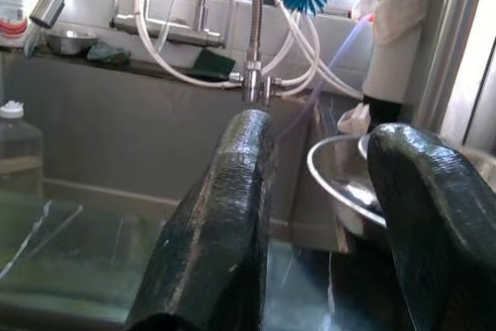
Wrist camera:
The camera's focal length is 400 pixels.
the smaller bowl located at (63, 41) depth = 637 millimeters
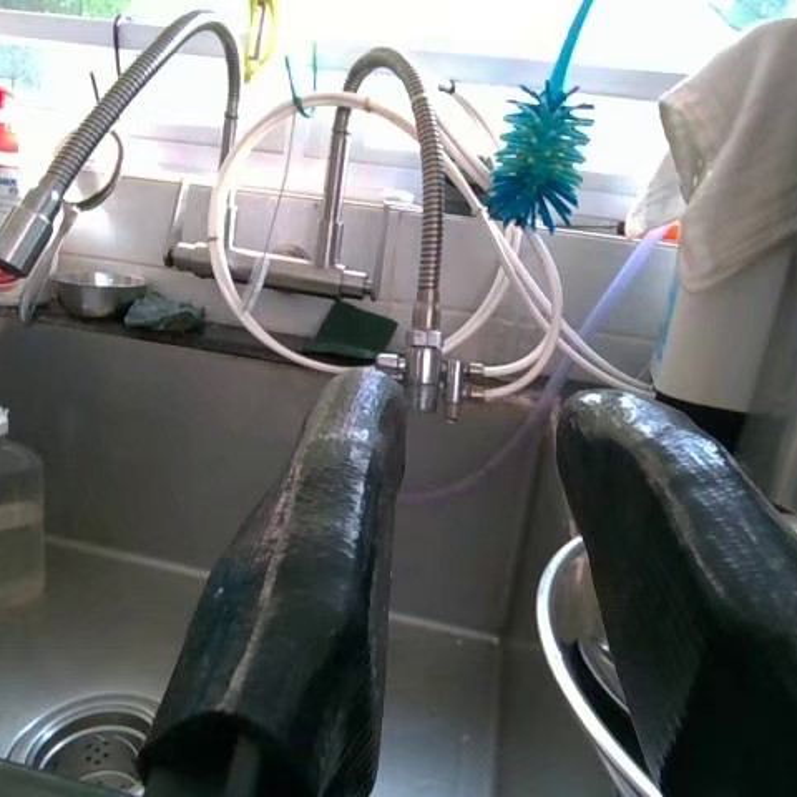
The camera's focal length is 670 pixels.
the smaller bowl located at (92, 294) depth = 589 millimeters
